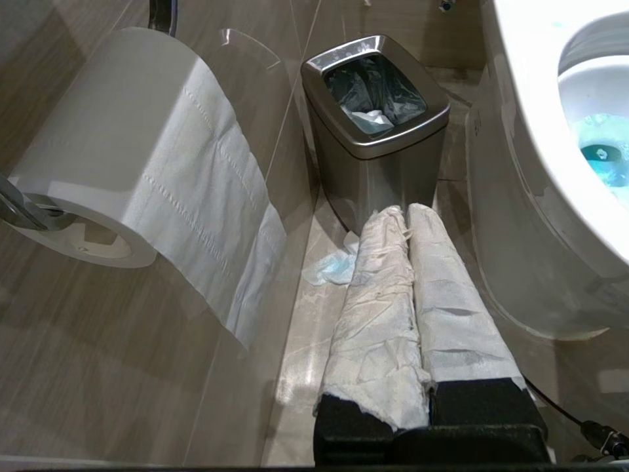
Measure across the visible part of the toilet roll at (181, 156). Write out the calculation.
Real size ≈ 11.1 cm
Opposite edges: (126, 267), (218, 83)
Apparent size = √((218 − 126)² + (267 − 83)²) = 206 px
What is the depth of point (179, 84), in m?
0.211
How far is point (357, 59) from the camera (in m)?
0.713
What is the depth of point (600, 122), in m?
0.650
